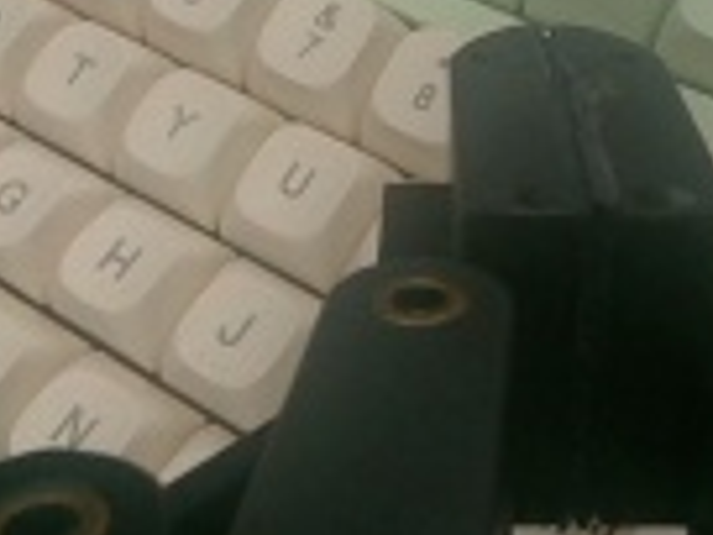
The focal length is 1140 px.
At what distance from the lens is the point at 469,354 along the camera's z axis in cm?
6.1

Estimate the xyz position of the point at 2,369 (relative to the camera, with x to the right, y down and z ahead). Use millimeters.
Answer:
(-41, 12, 141)

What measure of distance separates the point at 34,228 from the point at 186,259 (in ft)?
0.070

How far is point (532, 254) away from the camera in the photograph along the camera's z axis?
0.223 feet

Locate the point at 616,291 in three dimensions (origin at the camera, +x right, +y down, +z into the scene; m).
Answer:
(0.016, 0.001, 0.067)

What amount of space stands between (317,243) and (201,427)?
0.025 meters

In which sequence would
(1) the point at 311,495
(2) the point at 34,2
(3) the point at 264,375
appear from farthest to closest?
(2) the point at 34,2 → (3) the point at 264,375 → (1) the point at 311,495

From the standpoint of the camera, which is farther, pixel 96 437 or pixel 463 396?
pixel 96 437

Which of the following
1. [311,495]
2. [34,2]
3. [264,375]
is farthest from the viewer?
[34,2]

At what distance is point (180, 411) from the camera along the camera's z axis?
137 millimetres

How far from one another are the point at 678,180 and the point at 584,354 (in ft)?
0.039

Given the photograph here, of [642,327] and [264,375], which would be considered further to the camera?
[264,375]

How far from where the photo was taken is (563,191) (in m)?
0.068

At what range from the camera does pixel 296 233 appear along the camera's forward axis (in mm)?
140

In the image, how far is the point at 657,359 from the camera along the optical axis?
2.73 inches

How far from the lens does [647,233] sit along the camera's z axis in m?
0.066

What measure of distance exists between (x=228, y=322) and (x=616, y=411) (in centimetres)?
7.3

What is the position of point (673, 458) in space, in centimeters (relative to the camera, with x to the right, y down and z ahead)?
(2.0, 1.2, 7.2)

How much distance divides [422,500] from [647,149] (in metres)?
0.030

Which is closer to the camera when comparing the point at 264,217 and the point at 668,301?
the point at 668,301

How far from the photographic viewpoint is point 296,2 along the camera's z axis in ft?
0.491

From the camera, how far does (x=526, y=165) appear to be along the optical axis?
7.1 cm
